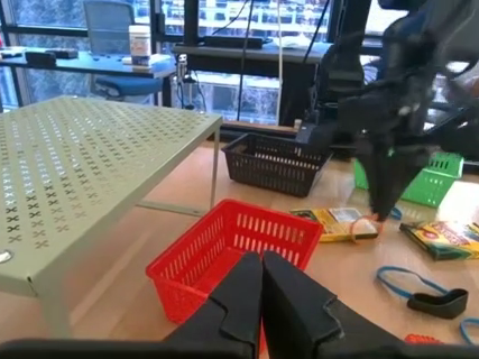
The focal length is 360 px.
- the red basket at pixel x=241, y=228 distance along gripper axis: 275 mm
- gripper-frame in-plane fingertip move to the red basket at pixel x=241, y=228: 8 mm to the right, 106 mm down
